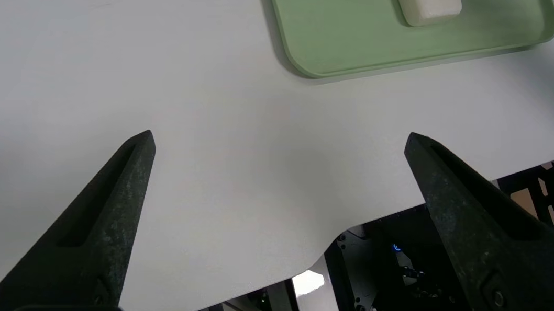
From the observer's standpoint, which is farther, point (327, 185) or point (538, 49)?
point (538, 49)

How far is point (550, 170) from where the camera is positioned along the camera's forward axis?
0.549 meters

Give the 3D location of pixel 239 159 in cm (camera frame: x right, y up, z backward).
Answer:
(-3.3, -0.4, -29.1)

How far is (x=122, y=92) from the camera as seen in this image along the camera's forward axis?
0.871 feet

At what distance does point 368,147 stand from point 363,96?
0.168 feet

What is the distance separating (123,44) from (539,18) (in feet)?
1.631

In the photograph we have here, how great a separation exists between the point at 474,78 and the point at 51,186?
43.7 cm

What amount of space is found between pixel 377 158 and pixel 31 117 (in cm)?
30.0

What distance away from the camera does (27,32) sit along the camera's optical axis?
248 mm

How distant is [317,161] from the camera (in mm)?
316

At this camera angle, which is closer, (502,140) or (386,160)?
(386,160)

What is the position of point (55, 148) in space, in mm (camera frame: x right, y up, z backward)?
(-168, 5, -244)

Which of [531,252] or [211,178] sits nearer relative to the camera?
[531,252]

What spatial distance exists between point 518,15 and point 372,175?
29.9cm

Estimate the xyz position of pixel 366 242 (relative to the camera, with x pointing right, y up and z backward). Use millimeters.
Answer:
(117, -115, -451)

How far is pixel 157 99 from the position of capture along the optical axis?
27.4cm

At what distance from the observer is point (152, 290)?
9.99 inches

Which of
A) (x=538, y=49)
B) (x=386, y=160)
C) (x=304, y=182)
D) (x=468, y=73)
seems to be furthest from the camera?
(x=538, y=49)

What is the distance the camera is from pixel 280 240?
0.965 ft

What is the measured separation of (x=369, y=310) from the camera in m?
0.439

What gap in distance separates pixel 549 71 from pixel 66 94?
540 mm

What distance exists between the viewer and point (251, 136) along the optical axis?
0.976 ft

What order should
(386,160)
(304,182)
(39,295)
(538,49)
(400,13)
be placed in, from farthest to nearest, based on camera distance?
(538,49)
(400,13)
(386,160)
(304,182)
(39,295)
